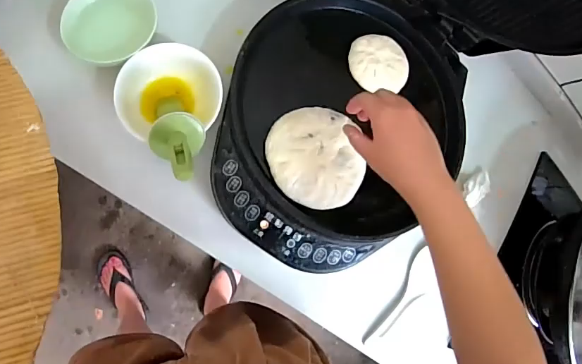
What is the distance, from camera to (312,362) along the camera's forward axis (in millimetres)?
458

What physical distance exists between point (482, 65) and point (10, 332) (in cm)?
74.3

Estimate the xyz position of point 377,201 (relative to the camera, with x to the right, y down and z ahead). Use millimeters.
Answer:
(114, 23, 562)

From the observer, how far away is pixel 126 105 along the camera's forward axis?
489mm

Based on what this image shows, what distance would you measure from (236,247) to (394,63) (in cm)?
33.7

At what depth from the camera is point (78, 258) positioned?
45.21 inches

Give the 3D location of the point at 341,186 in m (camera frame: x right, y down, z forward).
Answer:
(0.064, 0.004, 0.546)

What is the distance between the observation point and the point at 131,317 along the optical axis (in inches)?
42.27

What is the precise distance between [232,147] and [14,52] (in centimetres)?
33.1

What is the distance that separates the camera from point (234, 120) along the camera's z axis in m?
0.511

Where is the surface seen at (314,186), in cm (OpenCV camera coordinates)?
(2.9, 0.5, 53.8)

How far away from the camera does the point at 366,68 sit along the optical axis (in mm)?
566

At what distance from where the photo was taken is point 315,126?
536 mm

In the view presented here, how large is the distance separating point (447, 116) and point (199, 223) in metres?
0.385

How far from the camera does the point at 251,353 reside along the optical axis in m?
0.419

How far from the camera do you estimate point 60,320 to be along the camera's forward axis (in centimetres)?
109.5
